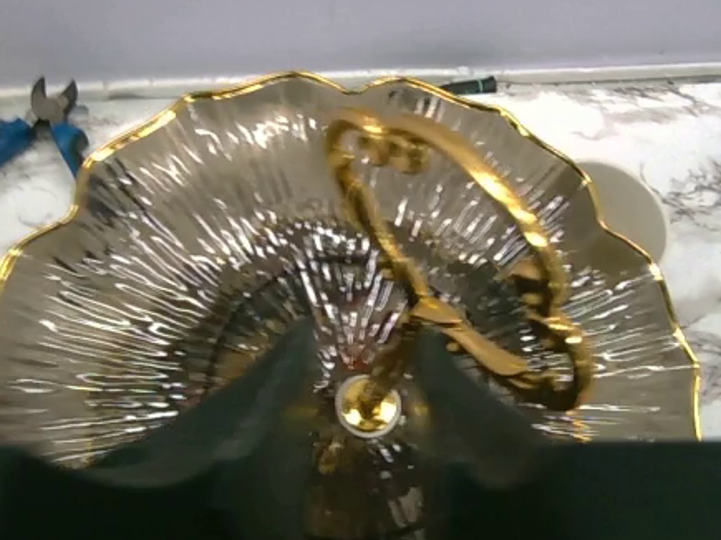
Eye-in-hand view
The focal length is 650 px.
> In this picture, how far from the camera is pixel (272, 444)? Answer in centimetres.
10.1 cm
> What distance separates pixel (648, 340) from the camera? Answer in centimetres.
17.2 cm
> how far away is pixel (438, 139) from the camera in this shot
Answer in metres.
0.183 m
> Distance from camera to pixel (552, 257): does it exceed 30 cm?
no
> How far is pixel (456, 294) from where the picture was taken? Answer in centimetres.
18.2 cm
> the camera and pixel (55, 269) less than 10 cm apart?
no
